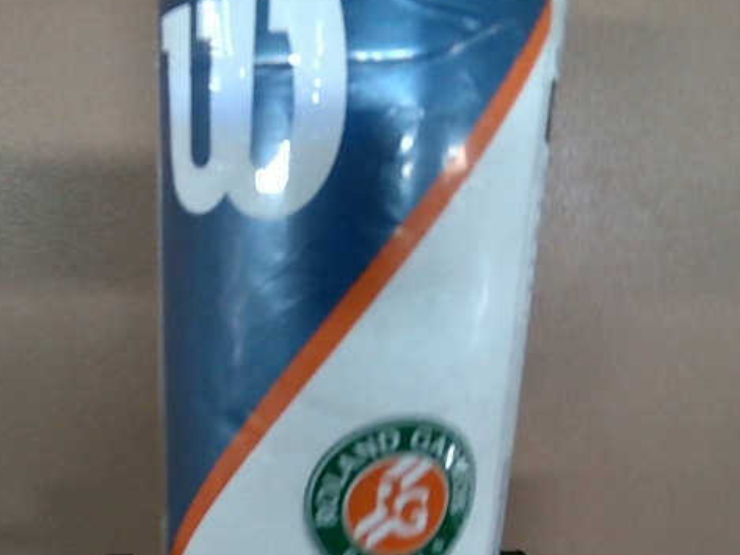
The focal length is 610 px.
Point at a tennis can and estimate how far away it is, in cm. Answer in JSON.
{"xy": [353, 356], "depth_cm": 9.5}
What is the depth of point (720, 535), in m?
0.173
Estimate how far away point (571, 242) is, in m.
0.154
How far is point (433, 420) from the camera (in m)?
0.100
